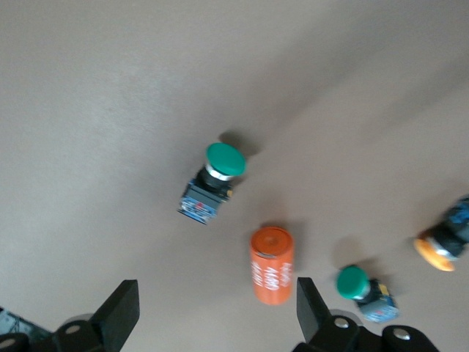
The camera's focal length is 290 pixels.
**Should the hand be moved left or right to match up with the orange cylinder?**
right

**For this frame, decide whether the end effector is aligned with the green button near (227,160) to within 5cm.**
nope

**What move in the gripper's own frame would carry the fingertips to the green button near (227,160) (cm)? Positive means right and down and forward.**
0.2, -7.1, 8.8

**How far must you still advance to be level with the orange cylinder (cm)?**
12.9

